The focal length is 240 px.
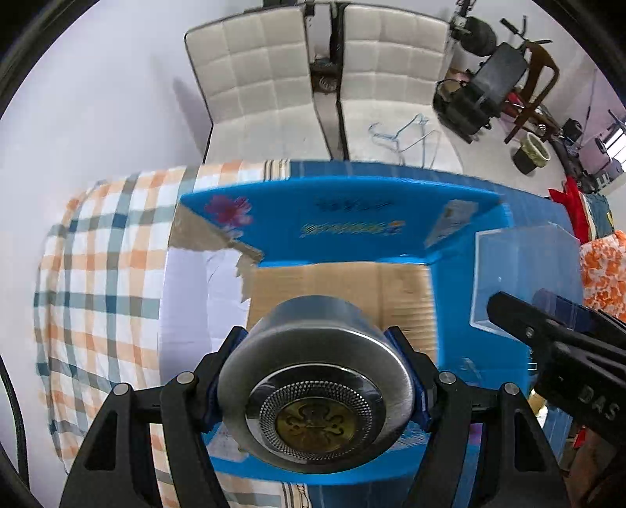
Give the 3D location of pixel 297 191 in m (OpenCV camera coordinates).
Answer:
(-0.015, -0.063, 0.201)

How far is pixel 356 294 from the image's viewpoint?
11.00 inches

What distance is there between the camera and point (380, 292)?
278 millimetres

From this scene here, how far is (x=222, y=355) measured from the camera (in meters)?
0.090

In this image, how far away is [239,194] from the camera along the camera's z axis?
7.93 inches

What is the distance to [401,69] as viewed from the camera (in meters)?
0.626

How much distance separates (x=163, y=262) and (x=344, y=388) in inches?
12.72

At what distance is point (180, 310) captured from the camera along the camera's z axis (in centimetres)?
19.7

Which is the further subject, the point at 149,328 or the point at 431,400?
the point at 149,328

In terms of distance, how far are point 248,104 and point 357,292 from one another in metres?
0.838

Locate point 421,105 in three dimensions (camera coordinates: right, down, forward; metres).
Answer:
(0.446, -0.661, 0.760)

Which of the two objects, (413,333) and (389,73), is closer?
(413,333)

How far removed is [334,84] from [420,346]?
1.744 m

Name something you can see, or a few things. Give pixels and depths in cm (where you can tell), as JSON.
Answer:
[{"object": "open blue cardboard box", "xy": [332, 219], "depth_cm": 23.1}, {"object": "checked cloth", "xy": [98, 254]}, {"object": "round steel tin", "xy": [315, 375], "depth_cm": 6.8}, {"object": "clear cube", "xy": [520, 269]}]

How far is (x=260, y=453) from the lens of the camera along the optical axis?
68 mm

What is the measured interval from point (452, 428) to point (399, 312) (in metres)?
0.232

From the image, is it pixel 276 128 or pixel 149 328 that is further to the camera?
pixel 276 128

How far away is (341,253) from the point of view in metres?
0.275
